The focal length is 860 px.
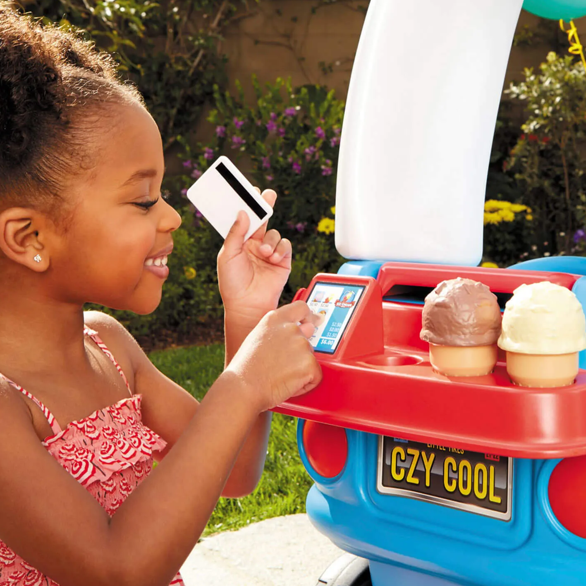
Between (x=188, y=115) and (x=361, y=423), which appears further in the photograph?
(x=188, y=115)

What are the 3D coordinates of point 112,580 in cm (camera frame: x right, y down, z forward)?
(-22, 36, 109)

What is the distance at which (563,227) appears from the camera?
567 cm

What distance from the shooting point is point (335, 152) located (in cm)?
572

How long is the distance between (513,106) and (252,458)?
203 inches

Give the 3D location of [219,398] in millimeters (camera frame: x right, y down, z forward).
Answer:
(-99, 142, 1171)

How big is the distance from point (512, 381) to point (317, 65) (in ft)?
18.9

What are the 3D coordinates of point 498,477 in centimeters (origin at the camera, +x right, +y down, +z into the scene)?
(29, 26, 121)

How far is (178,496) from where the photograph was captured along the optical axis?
1113mm

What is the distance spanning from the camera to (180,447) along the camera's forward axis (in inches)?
45.0

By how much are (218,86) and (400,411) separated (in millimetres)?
5496

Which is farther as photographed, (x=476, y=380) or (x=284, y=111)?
(x=284, y=111)

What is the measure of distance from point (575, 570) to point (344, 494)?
0.39 m

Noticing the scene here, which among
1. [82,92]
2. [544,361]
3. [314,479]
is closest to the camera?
[544,361]

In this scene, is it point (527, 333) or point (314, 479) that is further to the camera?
point (314, 479)

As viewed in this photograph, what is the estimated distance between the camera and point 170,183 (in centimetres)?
622

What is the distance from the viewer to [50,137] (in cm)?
120

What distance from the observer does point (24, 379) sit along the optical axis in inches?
49.3

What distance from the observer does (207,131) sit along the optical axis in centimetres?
656

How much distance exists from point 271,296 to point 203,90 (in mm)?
5187

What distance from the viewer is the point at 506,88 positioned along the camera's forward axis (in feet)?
20.6

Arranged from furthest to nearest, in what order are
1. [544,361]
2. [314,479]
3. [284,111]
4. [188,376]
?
[284,111]
[188,376]
[314,479]
[544,361]

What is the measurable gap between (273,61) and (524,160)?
217 cm
